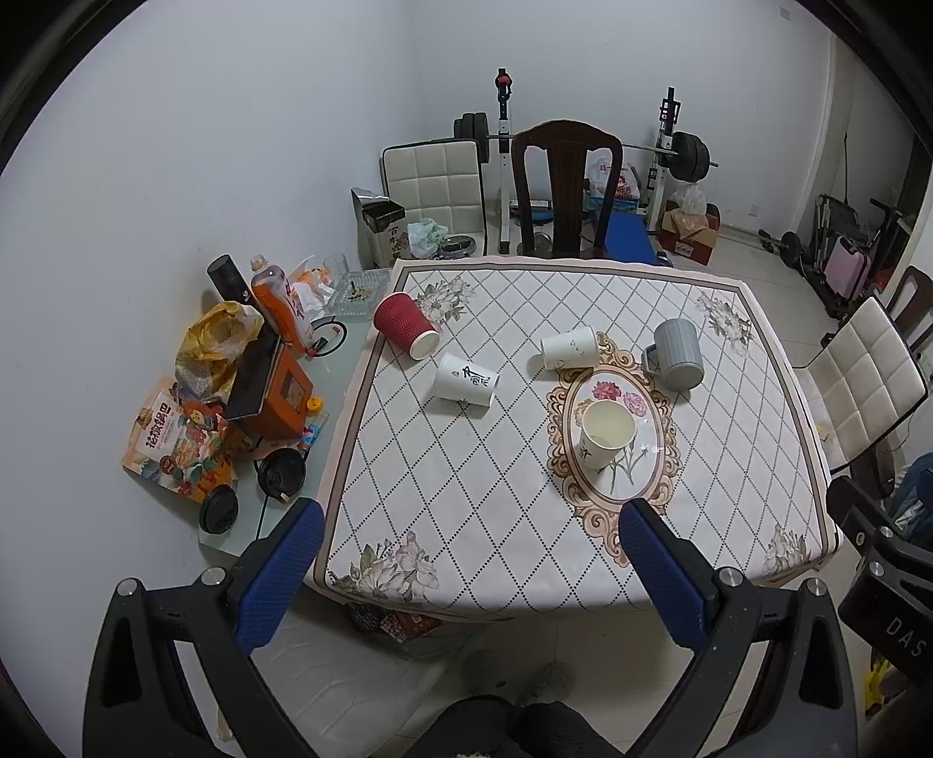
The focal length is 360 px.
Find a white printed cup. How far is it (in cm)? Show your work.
Location: (465, 380)
Endpoints: (436, 373), (494, 388)
Size in pixels = √((494 − 436)² + (388 − 373)²) = 60 px
True size ≈ 8.9 cm
Depth = focal length × true size ÷ size in pixels = 360 × 8.9 ÷ 60 = 53.4 cm
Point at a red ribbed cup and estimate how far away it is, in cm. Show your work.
Location: (400, 319)
Endpoints: (382, 301), (432, 351)
Size in pixels = √((432 − 382)² + (351 − 301)²) = 71 px
True size ≈ 12.9 cm
Depth = focal length × true size ÷ size in pixels = 360 × 12.9 ÷ 71 = 65.4 cm
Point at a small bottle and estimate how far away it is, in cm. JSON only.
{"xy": [270, 285], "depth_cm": 54.4}
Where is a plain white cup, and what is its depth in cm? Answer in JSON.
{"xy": [607, 422], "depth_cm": 44.0}
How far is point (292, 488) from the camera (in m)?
0.505
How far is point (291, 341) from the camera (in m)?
0.646
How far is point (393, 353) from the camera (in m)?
0.652
